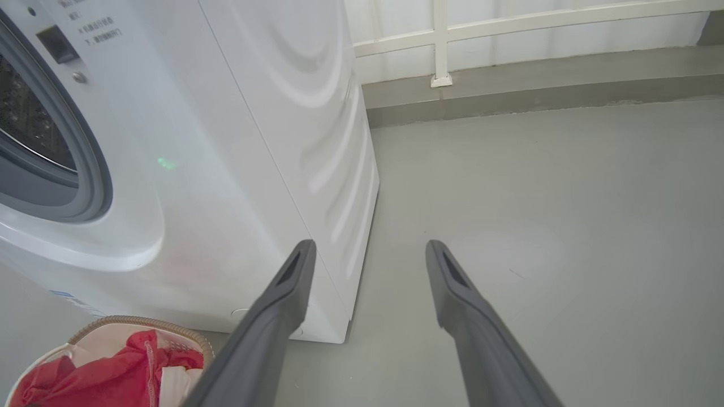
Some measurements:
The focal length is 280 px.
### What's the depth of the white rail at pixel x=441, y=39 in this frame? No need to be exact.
About 93 cm.

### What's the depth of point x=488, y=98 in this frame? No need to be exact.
About 91 cm.

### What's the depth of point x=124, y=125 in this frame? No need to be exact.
About 20 cm.

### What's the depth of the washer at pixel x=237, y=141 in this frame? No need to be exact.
About 22 cm.

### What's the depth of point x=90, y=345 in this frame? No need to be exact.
About 44 cm.

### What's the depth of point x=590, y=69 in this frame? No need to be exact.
About 89 cm.

